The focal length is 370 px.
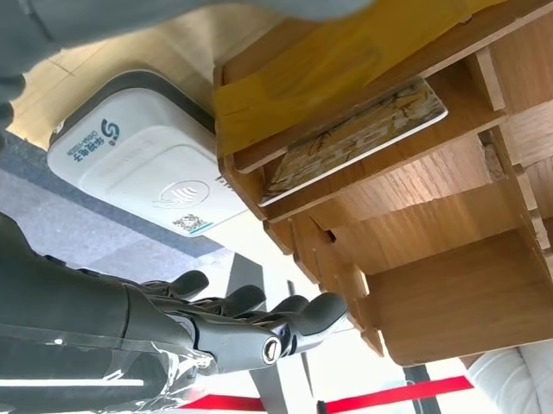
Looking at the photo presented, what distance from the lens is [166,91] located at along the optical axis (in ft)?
0.588

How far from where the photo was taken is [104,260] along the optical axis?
1.970 m

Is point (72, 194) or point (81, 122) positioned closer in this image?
point (81, 122)

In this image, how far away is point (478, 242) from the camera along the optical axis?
0.235 metres

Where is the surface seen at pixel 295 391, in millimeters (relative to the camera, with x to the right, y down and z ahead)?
(64, 629, 1263)

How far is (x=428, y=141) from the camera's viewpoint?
0.473 ft

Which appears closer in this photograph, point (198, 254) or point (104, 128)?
point (104, 128)

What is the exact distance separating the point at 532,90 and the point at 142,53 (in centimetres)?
16.8

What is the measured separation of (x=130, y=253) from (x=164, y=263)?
22.8 cm

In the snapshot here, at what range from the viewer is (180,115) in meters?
0.184

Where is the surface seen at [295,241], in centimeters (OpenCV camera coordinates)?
(0.9, 1.8, 19.1)

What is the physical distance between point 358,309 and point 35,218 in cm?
172.6

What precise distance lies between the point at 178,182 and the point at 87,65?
7.7 centimetres

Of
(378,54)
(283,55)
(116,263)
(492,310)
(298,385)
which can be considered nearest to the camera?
(378,54)

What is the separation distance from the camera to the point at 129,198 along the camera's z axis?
223 mm

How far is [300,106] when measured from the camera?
15.0cm

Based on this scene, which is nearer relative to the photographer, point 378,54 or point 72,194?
point 378,54

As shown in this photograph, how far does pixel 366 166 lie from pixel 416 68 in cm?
4.0

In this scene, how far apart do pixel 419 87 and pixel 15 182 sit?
160.7 cm

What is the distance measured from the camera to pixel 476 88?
14.2 cm

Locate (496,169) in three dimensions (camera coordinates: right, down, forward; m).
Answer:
(0.097, -0.017, 0.172)

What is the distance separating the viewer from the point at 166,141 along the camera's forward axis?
18.9 centimetres

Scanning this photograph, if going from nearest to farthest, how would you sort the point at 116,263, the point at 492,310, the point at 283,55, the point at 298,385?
the point at 283,55
the point at 492,310
the point at 298,385
the point at 116,263
